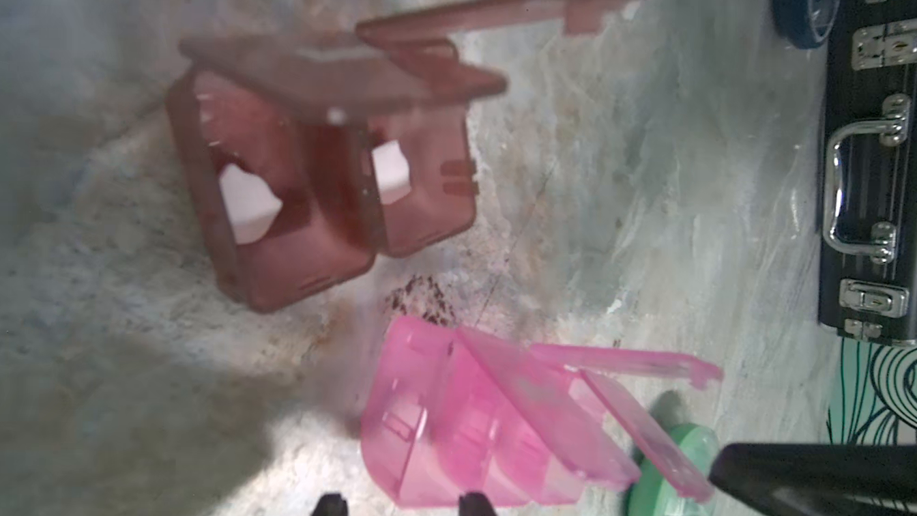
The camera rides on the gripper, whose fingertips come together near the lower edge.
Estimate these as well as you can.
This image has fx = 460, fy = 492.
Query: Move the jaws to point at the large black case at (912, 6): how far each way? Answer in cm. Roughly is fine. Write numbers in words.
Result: Right thirty-four centimetres; up eight centimetres.
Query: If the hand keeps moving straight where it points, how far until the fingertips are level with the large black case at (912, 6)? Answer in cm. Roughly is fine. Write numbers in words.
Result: Twenty-seven centimetres.
